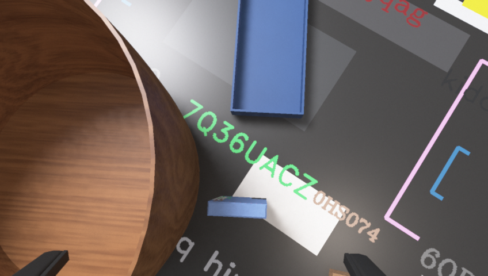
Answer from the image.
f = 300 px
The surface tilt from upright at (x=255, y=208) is 89°.
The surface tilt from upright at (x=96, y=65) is 8°.
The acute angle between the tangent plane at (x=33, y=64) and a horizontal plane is 83°.
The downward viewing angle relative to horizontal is 81°.
